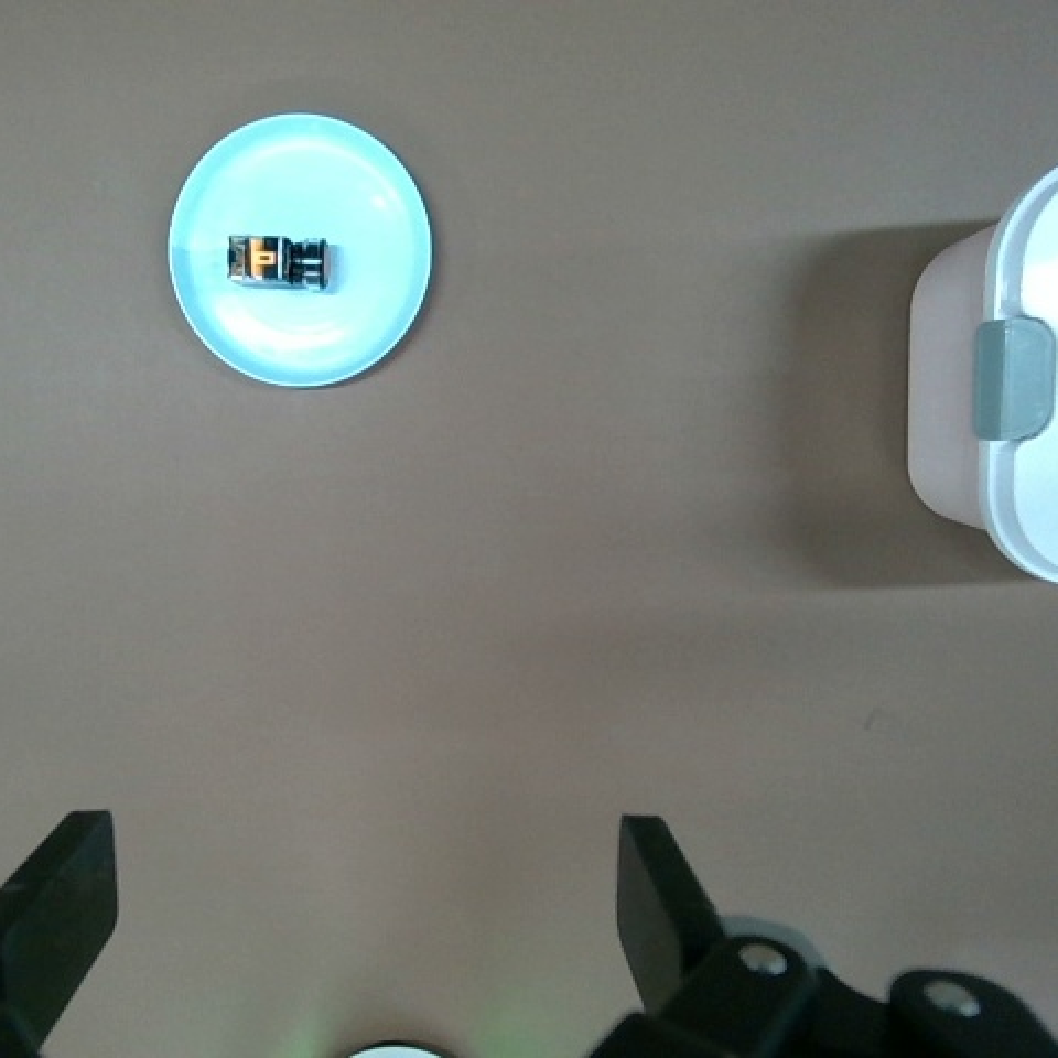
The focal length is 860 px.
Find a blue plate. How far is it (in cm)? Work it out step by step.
Pixel: (294, 175)
Edge pixels: (300, 115), (300, 384)
Apparent size = 384 - 115 = 269 px
Real size ~ 18.3 cm
Distance from the camera = focal length * real size / apparent size = 860 * 18.3 / 269 = 58.5 cm
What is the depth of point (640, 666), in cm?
64.7
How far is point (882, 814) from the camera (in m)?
0.66
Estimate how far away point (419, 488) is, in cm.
63.3
